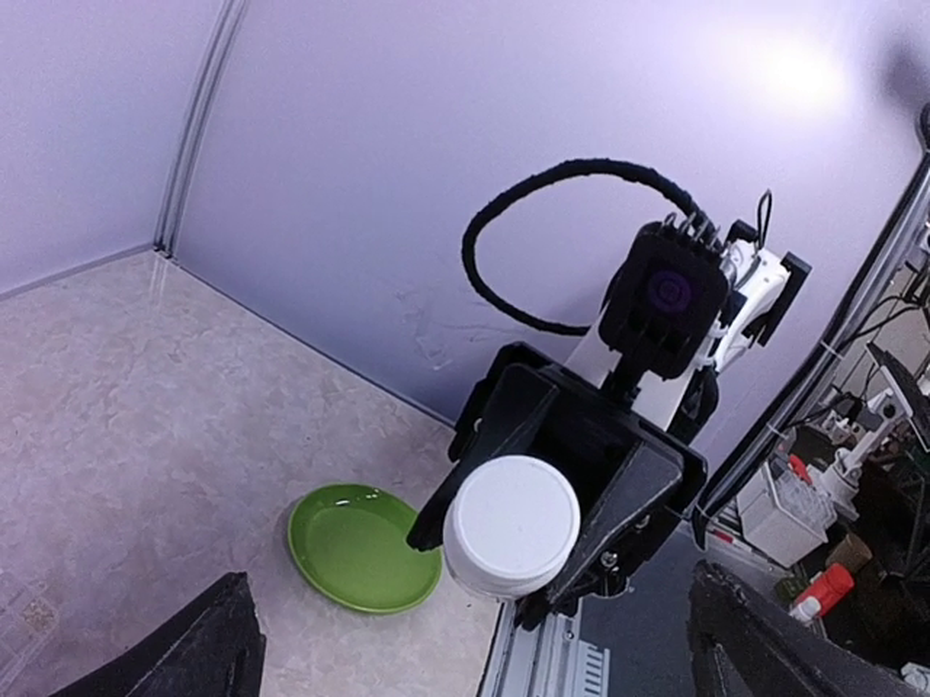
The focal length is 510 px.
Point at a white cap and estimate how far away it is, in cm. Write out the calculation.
Position in the image: (512, 526)
Edge pixels: (455, 499), (567, 555)
Span in the image = √((567 - 455)² + (555 - 499)²) = 125 px
Physical span ≈ 2.7 cm
Depth = focal length × physical span / span in the image = 510 × 2.7 / 125 = 11.0 cm
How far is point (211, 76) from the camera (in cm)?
67.4
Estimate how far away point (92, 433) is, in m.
0.409
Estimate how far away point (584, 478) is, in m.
0.191
